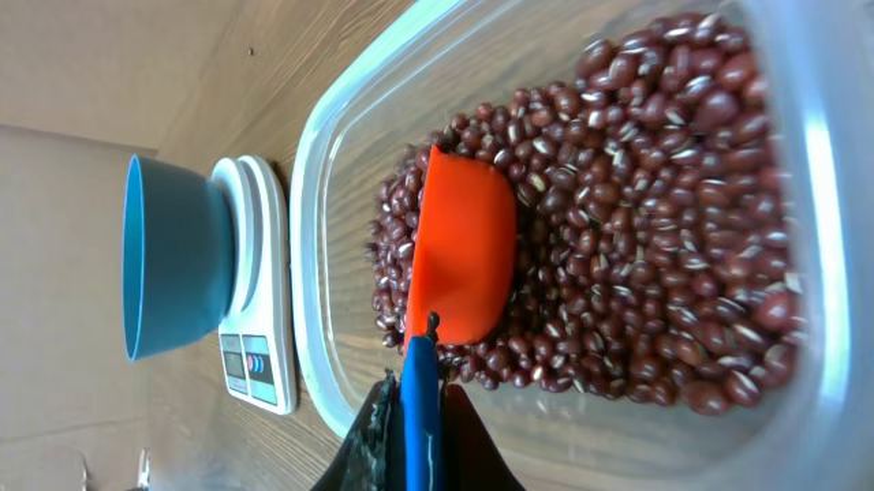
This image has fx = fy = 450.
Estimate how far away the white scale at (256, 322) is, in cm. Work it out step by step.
Actual size ~ 21.2 cm
Edge pixels: (246, 156), (260, 406)
Size in pixels = sqrt((260 - 246)**2 + (406 - 156)**2) = 250 px
Depth = focal length * actual size / size in pixels = 450 * 21.2 / 250 = 38.2 cm
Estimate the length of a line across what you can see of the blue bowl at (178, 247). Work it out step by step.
Actual size ~ 13.8 cm
Edge pixels: (178, 168), (178, 347)
Size in pixels = 347 - 168 = 179 px
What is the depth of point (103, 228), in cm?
97.7
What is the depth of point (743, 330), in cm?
9.5
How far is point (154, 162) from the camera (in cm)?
33.8
